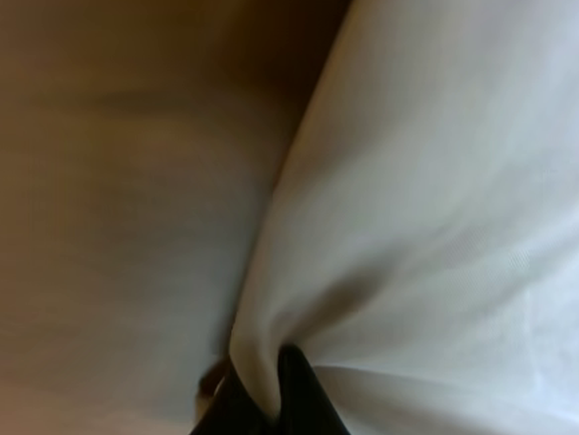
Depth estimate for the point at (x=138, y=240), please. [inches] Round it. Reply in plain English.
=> The camera is separated from the point at (x=138, y=240) by 5 in.
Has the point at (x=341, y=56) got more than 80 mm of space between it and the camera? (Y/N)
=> Y.
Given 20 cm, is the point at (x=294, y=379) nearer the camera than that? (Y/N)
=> Y.
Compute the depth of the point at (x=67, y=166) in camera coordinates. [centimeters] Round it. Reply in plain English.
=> In camera coordinates, the point at (x=67, y=166) has a depth of 12 cm.
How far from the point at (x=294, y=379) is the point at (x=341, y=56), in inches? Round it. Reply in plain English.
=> A string stretched from the point at (x=341, y=56) to the point at (x=294, y=379) would measure 3 in.
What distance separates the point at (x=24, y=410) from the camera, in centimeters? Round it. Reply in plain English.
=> Looking through the camera, the point at (x=24, y=410) is about 16 cm away.
